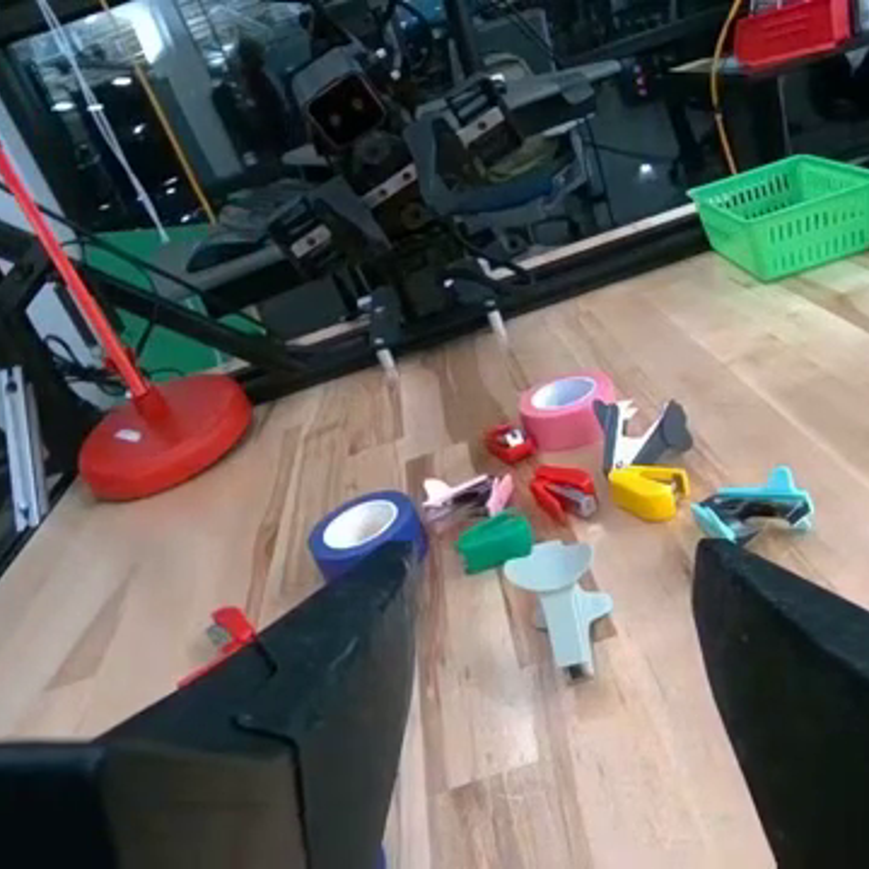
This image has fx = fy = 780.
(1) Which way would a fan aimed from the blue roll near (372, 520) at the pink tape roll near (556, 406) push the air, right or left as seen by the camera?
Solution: Right.
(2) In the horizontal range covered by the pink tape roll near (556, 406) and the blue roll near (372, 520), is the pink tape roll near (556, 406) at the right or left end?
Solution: Right.
